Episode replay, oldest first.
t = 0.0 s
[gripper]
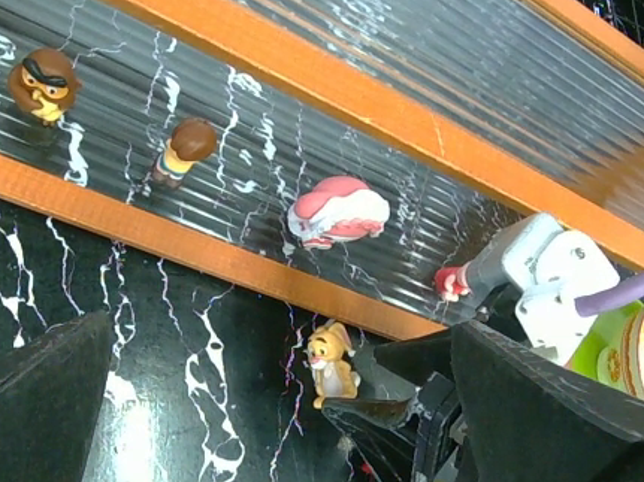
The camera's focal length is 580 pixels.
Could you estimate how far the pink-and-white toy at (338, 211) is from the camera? The pink-and-white toy at (338, 211) appears at a camera distance of 325 millimetres.
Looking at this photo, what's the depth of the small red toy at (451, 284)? Along the camera's viewing axis, the small red toy at (451, 284) is 406 millimetres out.
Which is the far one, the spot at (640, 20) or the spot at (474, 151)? As for the spot at (640, 20) and the spot at (474, 151), the farther away is the spot at (640, 20).
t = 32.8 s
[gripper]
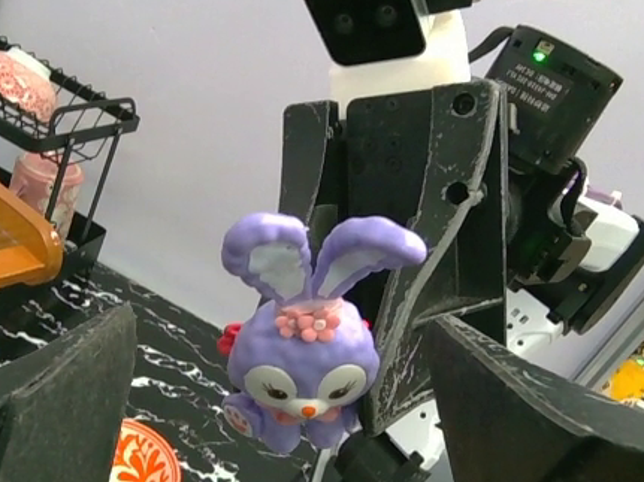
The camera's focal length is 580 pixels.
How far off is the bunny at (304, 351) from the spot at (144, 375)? Taking depth into account, the spot at (144, 375) and the bunny at (304, 351) are 628 millimetres apart.
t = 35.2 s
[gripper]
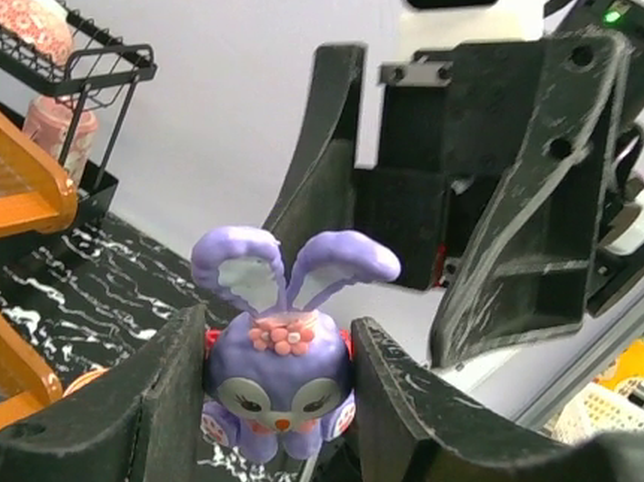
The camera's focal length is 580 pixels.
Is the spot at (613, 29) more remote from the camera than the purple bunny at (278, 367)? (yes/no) Yes
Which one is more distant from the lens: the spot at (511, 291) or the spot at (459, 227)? Comparing the spot at (459, 227) and the spot at (511, 291), the more distant object is the spot at (459, 227).
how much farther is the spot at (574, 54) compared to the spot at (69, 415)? The spot at (574, 54) is farther from the camera than the spot at (69, 415) by 122 millimetres.
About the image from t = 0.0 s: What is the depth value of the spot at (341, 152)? The picture puts the spot at (341, 152) at a depth of 429 millimetres.
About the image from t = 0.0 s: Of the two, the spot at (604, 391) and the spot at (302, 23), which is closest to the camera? Of the two, the spot at (604, 391) and the spot at (302, 23), the one nearest the camera is the spot at (604, 391).
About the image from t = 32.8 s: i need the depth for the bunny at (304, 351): The estimated depth of the bunny at (304, 351) from the camera is 128 millimetres.
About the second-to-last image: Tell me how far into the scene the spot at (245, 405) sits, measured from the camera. The spot at (245, 405) appears at a camera distance of 156 millimetres.
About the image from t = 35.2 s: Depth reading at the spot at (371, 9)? The range from the camera to the spot at (371, 9) is 745 millimetres.
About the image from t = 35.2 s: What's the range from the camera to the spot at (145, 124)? The range from the camera to the spot at (145, 124) is 865 millimetres.
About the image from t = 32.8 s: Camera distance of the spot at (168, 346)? Judging by eye, the spot at (168, 346) is 765 millimetres from the camera.
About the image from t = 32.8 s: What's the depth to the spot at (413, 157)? The distance from the camera to the spot at (413, 157) is 213 millimetres.
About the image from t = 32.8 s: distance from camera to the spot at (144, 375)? The estimated depth of the spot at (144, 375) from the camera is 701 millimetres.
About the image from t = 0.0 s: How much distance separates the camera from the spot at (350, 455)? Looking through the camera, the spot at (350, 455) is about 376 millimetres away.
